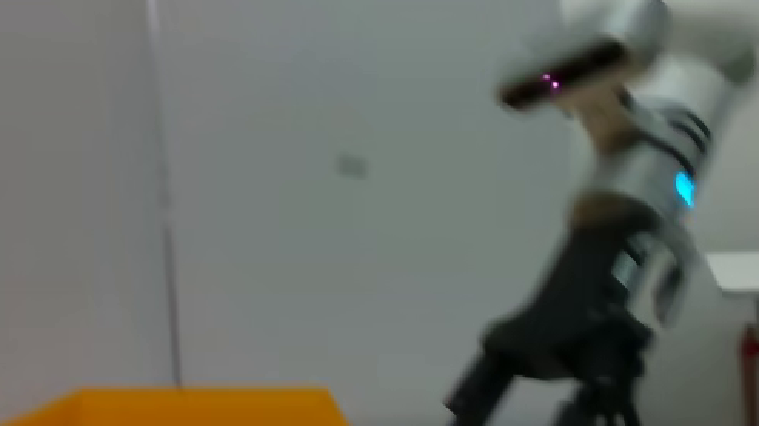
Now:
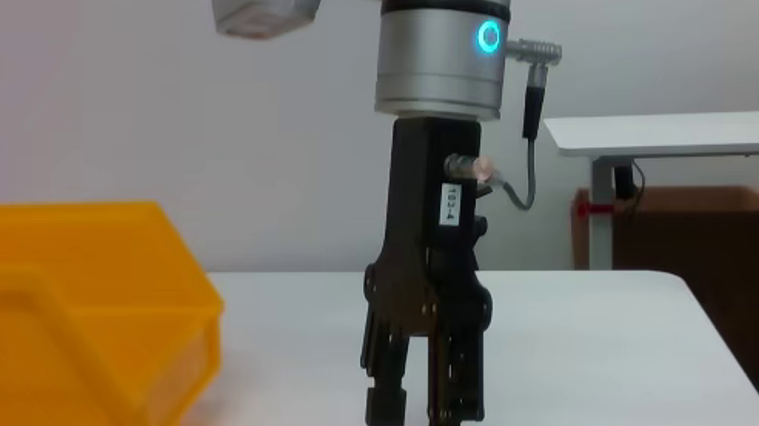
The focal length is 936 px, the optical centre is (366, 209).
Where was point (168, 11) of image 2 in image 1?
[333, 195]
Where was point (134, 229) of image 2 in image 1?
[305, 413]
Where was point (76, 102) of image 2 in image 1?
[253, 275]
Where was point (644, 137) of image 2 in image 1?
out of view
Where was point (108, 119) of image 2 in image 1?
[280, 289]
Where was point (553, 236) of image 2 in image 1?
[721, 373]
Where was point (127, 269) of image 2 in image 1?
out of view
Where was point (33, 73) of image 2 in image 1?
[218, 250]
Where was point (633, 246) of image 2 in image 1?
out of view
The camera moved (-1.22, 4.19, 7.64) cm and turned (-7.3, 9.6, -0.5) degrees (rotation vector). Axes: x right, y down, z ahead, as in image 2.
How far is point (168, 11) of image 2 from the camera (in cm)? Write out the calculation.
Match in image 1: (333, 195)
Lens distortion: small
With the camera's turn undone = (333, 195) rotated by (7.3, -9.6, 0.5) degrees = (173, 72)
Parallax in y = 72 − 11 = 61 px
Pixels from centre = 72 − 209 = -137 px
Depth = (focal length × move down − pixels from centre × move ahead) / parallax = (936 × 4.19 − (-137) × 7.64) / 61 = (3921.84 − (-1046.68)) / 61 = 4968.52 / 61 = 81.5 cm
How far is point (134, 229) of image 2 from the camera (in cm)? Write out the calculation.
Match in image 1: (305, 413)
Lens distortion: small
With the camera's turn undone = (305, 413) rotated by (7.3, -9.6, 0.5) degrees = (146, 293)
Parallax in y = 293 − 229 = 64 px
Pixels from centre = 293 − 209 = 84 px
Depth = (focal length × move down − pixels from centre × move ahead) / parallax = (936 × 4.19 − 84 × 7.64) / 64 = (3921.84 − 641.76) / 64 = 3280.08 / 64 = 51.3 cm
